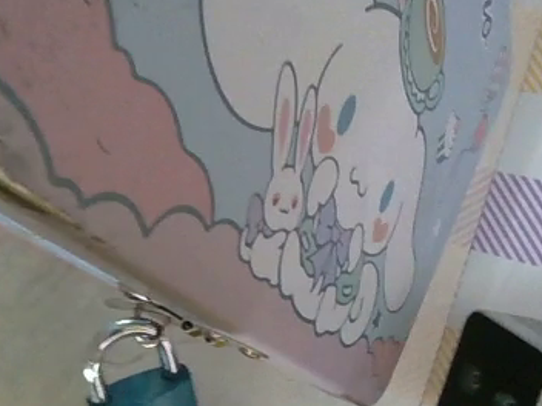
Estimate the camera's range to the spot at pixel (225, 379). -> 24.9 cm
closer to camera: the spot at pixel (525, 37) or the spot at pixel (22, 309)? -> the spot at pixel (22, 309)
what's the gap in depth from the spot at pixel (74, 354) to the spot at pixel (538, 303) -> 44.9 cm
